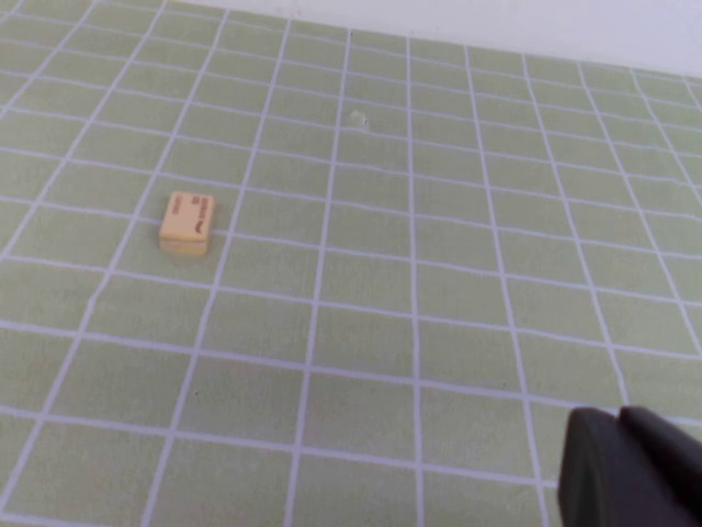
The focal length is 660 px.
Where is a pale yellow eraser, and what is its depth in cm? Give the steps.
Position in the image: (187, 225)
Edge pixels: (163, 219), (211, 226)
Size in pixels = √((211 − 163)² + (226 − 219)²) = 49 px
Real size ≈ 2.3 cm
Distance = focal length × real size ÷ size in pixels = 660 × 2.3 ÷ 49 = 31.0 cm
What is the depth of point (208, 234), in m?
0.329
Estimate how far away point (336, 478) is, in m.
0.256
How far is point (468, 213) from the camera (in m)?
0.394
